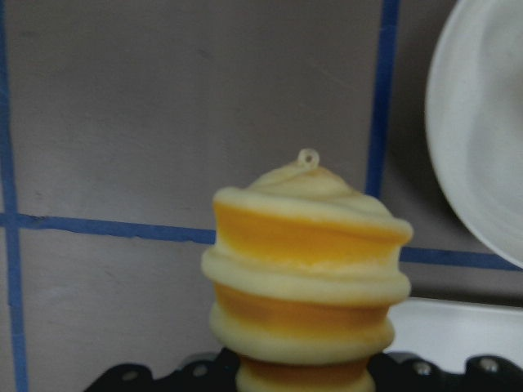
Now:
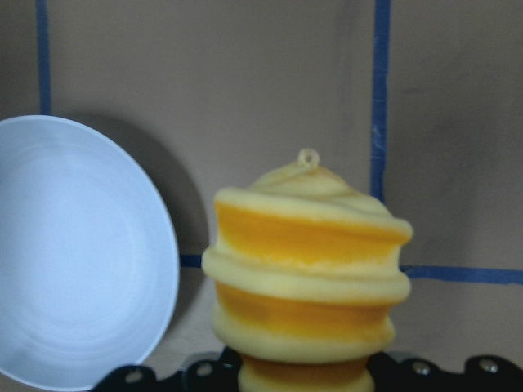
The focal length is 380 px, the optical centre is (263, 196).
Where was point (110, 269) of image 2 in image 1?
out of view
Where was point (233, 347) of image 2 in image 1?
on the gripper
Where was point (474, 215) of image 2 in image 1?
[138, 175]
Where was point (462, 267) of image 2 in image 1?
[130, 226]
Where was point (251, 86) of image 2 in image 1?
out of view
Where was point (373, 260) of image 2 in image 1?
moved
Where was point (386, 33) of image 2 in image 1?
out of view
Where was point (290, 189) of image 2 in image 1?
moved
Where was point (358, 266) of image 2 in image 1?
moved
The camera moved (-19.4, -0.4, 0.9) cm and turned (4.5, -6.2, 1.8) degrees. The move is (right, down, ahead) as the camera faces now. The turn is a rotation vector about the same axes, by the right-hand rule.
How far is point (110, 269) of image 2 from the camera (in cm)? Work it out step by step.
Match in image 1: out of view, so can't triangulate
Estimated depth ≈ 29.3 cm
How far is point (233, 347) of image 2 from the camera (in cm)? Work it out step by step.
Match in image 1: it moves with the camera, so can't triangulate
Estimated depth ≈ 10.7 cm
